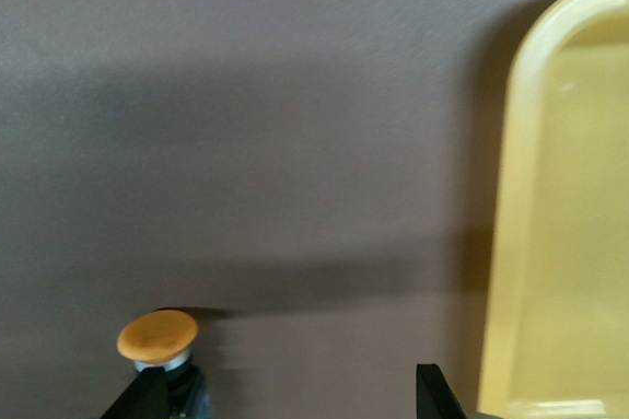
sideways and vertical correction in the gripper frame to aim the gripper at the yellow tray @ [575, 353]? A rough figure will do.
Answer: The sideways and vertical offset from the gripper's axis to the yellow tray @ [575, 353] is 16 cm to the right and 3 cm down.
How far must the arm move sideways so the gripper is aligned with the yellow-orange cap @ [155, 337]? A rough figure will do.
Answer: Best guess: 7 cm to the left.
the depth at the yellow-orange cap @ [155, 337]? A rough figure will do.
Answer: About 21 cm.
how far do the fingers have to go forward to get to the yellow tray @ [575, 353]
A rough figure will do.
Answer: Roughly 7 cm ahead of the tips.
